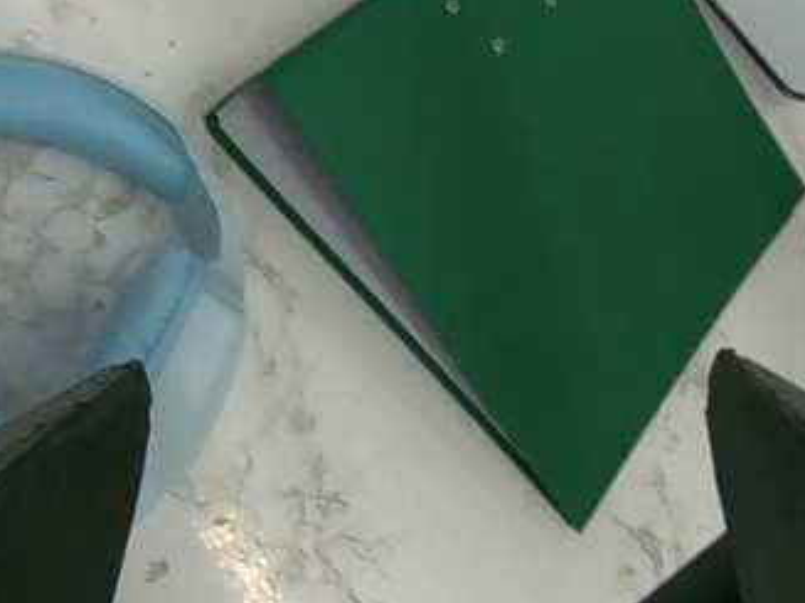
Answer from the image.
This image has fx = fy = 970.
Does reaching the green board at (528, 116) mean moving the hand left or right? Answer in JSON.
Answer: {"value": "right"}
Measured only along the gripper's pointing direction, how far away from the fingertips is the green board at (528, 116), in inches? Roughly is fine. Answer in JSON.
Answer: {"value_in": 12}
